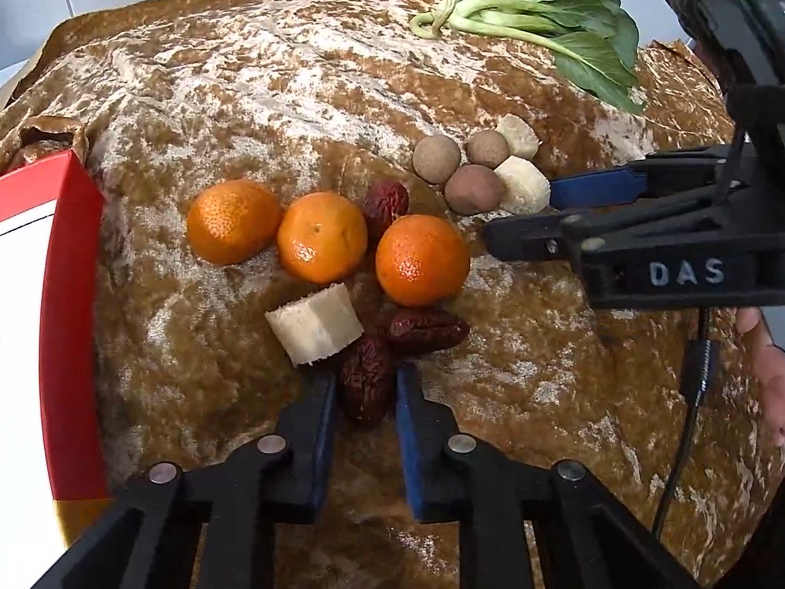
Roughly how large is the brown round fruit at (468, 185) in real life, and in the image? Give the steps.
Physical size ~ 2.4 cm
Endpoints: (455, 172), (492, 210)
Size in the image = sqrt((492 - 455)**2 + (210 - 172)**2) = 53 px
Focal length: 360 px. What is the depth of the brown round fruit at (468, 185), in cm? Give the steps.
Distance from the camera = focal length * physical size / size in the image = 360 * 2.4 / 53 = 16.3 cm
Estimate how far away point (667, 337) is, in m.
0.134
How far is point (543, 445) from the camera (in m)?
0.106
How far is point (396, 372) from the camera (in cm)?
11.6
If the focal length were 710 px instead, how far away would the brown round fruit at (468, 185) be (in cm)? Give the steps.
Distance from the camera = focal length * physical size / size in the image = 710 * 2.4 / 53 = 32.2 cm
